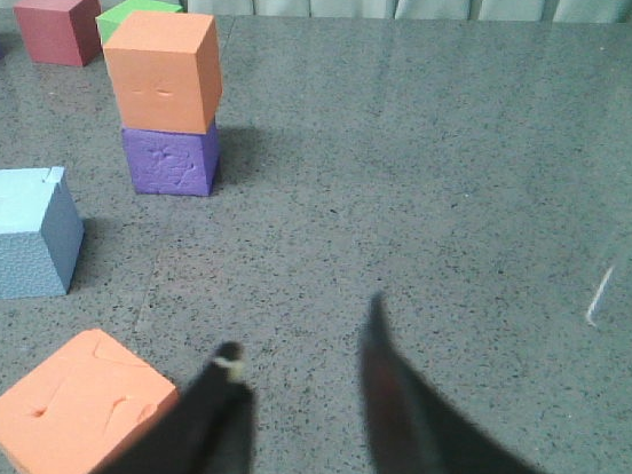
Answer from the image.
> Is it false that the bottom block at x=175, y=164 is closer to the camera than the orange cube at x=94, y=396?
yes
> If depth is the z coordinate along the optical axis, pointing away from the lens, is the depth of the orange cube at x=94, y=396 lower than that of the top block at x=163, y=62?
yes
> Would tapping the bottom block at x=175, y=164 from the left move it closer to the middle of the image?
yes
